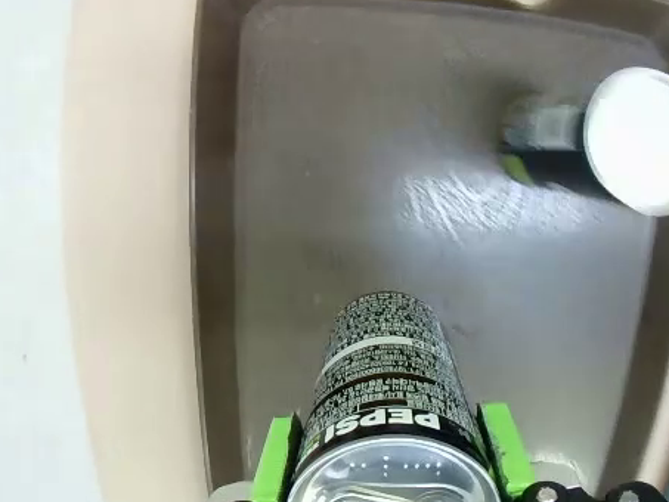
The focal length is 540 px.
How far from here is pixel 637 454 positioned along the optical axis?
30.5 centimetres

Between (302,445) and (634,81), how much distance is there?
15.8 cm

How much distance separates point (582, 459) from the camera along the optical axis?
0.322 m

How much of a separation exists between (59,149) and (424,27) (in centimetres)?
21.9

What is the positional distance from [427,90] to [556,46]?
0.259 ft

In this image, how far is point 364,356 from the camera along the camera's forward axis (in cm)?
14.6

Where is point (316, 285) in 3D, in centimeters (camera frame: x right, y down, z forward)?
(-1.0, 1.9, 29.8)

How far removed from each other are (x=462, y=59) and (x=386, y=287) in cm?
13.2

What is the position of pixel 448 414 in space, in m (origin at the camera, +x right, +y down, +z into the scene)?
(0.026, 0.037, 0.115)

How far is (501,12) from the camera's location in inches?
10.32

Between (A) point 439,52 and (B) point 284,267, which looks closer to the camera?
(A) point 439,52

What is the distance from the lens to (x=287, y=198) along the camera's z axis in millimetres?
287

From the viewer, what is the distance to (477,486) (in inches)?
3.95

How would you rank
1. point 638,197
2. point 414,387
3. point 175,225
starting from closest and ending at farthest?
point 414,387 < point 638,197 < point 175,225

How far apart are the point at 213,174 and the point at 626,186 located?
0.643 feet

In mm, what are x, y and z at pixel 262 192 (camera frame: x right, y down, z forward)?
(-39, -32, 287)

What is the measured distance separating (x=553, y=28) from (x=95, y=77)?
0.259 meters

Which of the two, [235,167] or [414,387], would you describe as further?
[235,167]

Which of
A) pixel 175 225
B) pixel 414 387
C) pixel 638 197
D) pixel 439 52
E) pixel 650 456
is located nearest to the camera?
pixel 414 387

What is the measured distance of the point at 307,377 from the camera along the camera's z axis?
31.0 cm

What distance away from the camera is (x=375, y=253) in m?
0.293

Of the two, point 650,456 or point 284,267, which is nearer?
point 284,267

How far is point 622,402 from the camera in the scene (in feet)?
1.019
